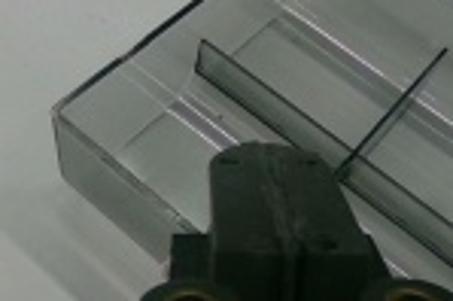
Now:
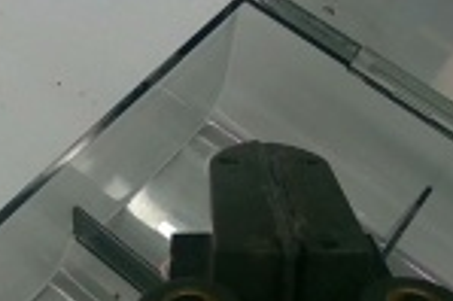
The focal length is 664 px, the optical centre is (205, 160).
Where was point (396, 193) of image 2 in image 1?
[420, 67]
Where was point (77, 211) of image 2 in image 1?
[203, 43]
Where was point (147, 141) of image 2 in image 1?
[248, 5]
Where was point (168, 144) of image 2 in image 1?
[257, 18]
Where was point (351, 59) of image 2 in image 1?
out of view
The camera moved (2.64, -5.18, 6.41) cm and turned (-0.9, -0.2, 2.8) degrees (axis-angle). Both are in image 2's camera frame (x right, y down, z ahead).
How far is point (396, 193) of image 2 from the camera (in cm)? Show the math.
Same point in image 1: (420, 67)
Lens distortion: small
Corrected for the turn = (420, 67) rotated by (0.9, 0.2, -2.8) degrees = (418, 46)
Disparity in y = 46 - 193 = -147 px
Pixels from centre = 46 - 160 = -114 px
Depth = (focal length × move down - pixels from centre × move ahead) / disparity = (664 × (-5.18) - (-114) × 6.41) / (-147) = (-3439.52 - (-730.74)) / (-147) = -2708.78 / (-147) = 18.4 cm
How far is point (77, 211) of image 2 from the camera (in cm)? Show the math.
Same point in image 1: (203, 43)
Lens distortion: small
Corrected for the turn = (203, 43) rotated by (0.9, 0.2, -2.8) degrees = (199, 32)
Disparity in y = 32 - 211 = -179 px
Pixels from centre = 32 - 160 = -128 px
Depth = (focal length × move down - pixels from centre × move ahead) / disparity = (664 × (-5.18) - (-128) × 6.41) / (-179) = (-3439.52 - (-820.48)) / (-179) = -2619.04 / (-179) = 14.6 cm
